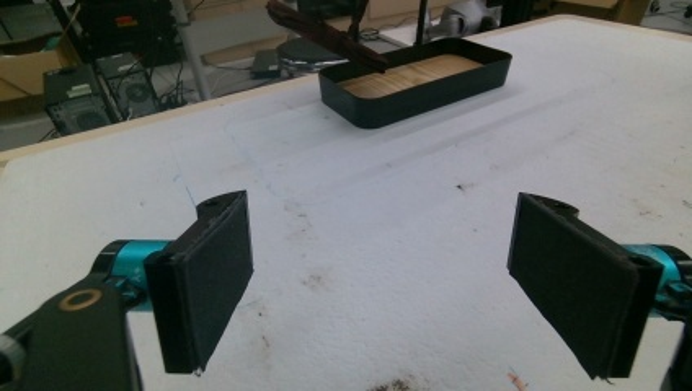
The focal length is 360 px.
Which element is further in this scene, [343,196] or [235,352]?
[343,196]

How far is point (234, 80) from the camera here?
221.8 centimetres

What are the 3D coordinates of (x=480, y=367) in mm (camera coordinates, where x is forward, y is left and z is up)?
(156, -60, -76)

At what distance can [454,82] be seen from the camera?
0.347 metres

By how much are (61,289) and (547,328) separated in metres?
0.261

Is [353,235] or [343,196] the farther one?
[343,196]

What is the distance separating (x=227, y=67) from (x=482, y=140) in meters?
2.429

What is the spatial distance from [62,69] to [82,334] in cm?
179.5

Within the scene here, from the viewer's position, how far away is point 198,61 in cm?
165.3

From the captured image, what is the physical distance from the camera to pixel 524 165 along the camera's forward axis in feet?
0.896

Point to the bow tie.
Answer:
(327,33)

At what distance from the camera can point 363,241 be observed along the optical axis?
8.59 inches

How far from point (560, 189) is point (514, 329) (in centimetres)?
12.6

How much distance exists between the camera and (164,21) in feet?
7.479

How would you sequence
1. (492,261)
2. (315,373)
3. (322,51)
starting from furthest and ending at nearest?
(322,51) → (492,261) → (315,373)

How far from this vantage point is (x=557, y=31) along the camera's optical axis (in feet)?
1.782

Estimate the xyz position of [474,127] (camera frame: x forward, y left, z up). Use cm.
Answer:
(32.1, -11.6, 6.2)

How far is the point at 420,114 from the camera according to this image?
0.346m
